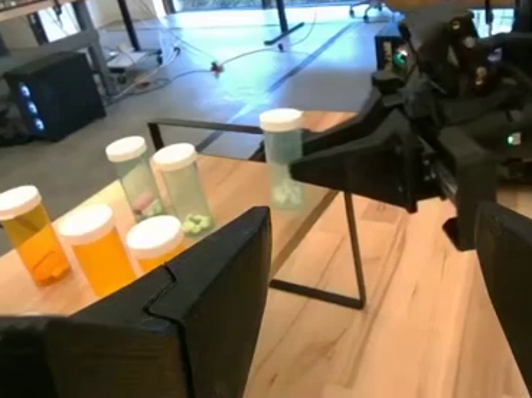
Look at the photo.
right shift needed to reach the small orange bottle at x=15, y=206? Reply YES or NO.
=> NO
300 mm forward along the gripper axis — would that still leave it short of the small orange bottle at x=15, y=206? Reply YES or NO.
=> NO
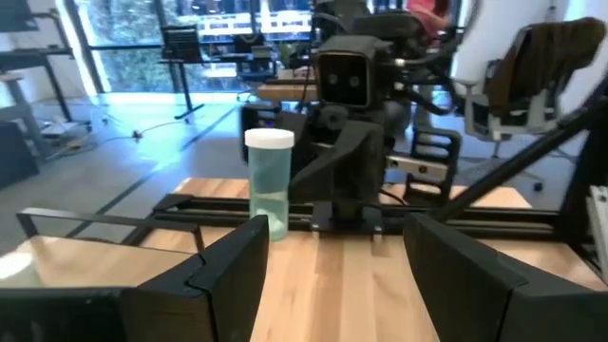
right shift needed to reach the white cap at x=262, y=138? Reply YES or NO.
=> NO
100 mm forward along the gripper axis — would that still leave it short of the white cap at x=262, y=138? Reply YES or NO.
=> NO
